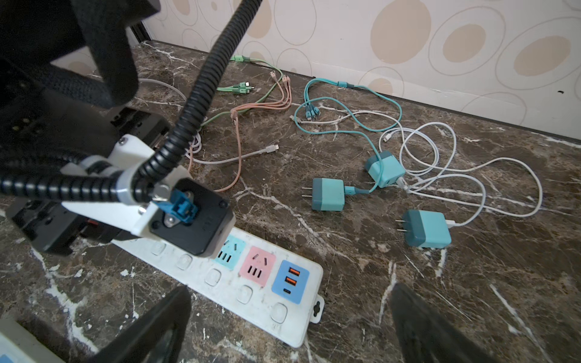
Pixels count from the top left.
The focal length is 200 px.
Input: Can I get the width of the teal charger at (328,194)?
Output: 4.5 centimeters
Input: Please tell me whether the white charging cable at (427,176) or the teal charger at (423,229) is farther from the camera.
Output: the white charging cable
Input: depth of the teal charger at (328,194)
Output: 29.0 centimeters
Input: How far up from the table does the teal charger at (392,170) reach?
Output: 2.7 centimeters
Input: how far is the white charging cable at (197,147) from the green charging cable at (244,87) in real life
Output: 17.8 centimeters
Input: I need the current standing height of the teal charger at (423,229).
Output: 2.7 centimeters
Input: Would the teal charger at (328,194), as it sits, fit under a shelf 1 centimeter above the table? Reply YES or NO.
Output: NO
